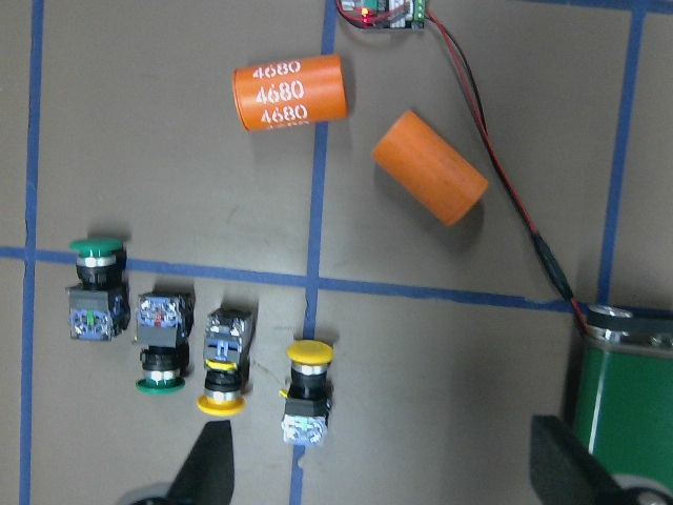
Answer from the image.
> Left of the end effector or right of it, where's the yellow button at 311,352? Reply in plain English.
Left!
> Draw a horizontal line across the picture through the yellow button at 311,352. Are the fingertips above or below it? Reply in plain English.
In the picture, the fingertips are below the yellow button at 311,352.
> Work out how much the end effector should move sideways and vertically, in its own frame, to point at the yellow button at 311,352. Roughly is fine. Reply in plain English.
Move 1 inch left and 2 inches down.
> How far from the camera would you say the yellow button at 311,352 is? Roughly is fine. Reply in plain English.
That's 15 inches.
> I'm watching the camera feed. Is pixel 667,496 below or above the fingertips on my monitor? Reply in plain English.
Pixel 667,496 appears below the fingertips in the photo.
